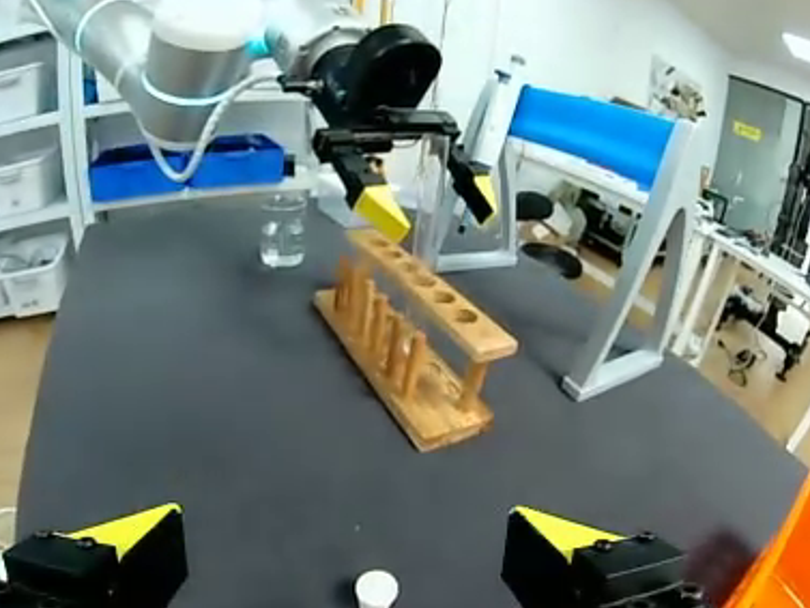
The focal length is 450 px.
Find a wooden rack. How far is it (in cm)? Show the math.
Pixel: (437, 404)
Edge pixels: (372, 386), (453, 288)
Apparent size = √((453 − 372)² + (386 − 288)²) = 127 px
Actual size ≈ 10.5 cm
Depth = focal length × actual size / apparent size = 450 × 10.5 / 127 = 37.2 cm
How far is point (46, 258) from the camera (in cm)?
176.9
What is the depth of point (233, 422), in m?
0.344
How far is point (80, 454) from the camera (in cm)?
29.8
